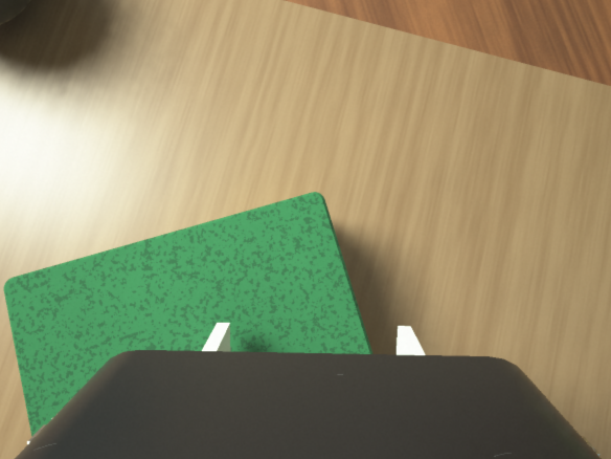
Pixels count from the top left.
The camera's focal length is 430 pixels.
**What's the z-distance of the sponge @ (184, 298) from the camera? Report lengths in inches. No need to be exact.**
6in

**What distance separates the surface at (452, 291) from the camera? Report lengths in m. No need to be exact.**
0.18m

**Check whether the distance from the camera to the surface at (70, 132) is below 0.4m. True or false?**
true

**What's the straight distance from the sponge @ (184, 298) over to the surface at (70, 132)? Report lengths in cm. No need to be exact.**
10cm

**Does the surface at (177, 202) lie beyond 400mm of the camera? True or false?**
false

